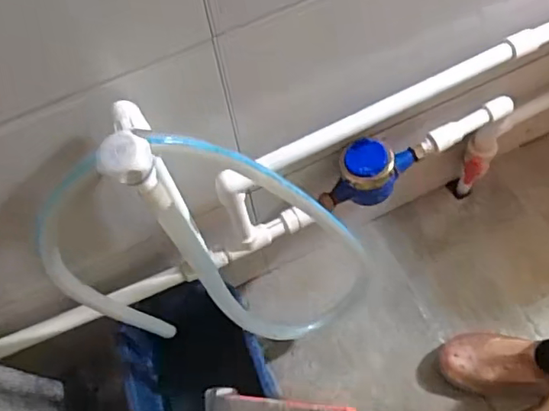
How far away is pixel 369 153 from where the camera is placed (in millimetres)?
795

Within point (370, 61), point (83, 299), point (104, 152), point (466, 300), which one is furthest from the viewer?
point (466, 300)

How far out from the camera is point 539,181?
108.0 cm

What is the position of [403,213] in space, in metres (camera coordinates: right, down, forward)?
(0.246, 0.016, 1.058)

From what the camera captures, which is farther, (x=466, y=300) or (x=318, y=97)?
(x=466, y=300)

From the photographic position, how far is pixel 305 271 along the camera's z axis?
1020 mm

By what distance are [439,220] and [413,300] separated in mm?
161

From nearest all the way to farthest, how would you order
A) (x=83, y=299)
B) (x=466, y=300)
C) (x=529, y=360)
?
(x=83, y=299), (x=529, y=360), (x=466, y=300)

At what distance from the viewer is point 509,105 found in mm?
848

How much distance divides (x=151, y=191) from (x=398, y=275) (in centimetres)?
62.4

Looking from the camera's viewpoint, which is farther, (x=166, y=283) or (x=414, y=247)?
(x=414, y=247)

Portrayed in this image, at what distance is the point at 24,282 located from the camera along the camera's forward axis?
27.61 inches

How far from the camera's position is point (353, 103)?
822 millimetres

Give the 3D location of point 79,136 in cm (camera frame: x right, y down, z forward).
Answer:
(-19.7, -7.0, 56.8)

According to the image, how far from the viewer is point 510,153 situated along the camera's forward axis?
3.606ft

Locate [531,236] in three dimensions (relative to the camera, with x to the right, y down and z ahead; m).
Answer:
(0.481, 0.059, 1.036)

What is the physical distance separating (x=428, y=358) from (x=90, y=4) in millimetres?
758

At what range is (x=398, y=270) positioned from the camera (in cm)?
100.1

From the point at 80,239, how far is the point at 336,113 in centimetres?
40.2

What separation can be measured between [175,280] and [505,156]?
702mm

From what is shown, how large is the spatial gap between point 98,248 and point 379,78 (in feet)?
1.497

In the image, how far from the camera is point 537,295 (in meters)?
0.978
